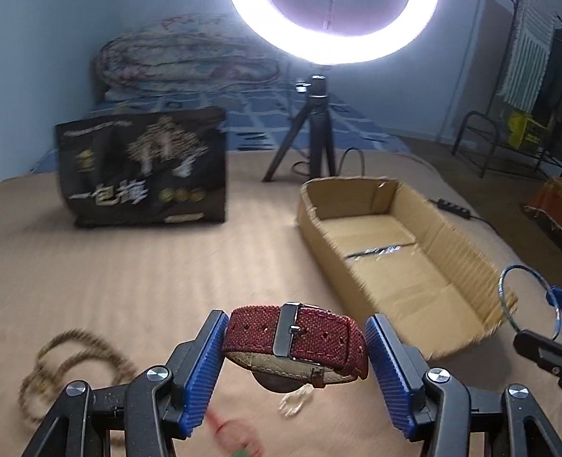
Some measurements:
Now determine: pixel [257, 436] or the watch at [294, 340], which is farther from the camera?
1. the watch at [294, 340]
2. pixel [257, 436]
2
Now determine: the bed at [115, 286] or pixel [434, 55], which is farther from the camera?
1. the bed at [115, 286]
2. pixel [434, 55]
2
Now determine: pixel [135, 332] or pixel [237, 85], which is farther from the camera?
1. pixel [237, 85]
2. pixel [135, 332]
1
